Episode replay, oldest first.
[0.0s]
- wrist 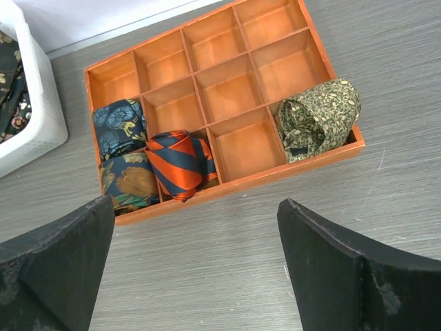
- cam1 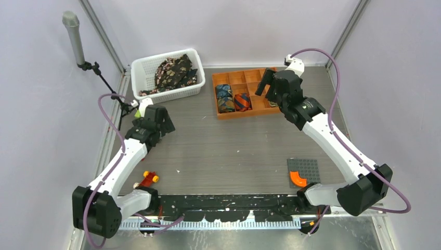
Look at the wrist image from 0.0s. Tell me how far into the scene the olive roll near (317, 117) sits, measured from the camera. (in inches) 12.8 in
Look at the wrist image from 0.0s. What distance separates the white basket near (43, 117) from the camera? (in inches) 15.7 in
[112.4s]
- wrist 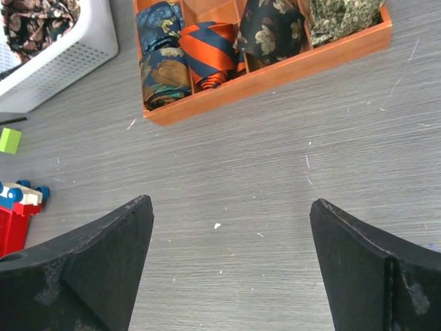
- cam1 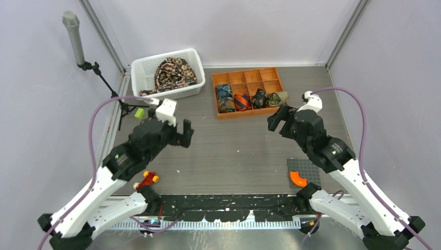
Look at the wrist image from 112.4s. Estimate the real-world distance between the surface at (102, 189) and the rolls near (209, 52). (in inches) 12.0 in
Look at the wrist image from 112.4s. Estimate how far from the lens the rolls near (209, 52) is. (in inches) 15.0 in
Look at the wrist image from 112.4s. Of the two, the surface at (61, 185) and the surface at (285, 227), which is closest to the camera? The surface at (285, 227)
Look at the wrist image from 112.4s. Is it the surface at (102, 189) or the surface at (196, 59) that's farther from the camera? The surface at (102, 189)
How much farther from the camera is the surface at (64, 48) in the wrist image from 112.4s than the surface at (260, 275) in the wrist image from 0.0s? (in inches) 3.4 in
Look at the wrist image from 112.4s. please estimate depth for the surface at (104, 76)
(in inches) 22.8 in
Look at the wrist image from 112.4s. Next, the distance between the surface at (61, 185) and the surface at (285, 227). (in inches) 17.1 in
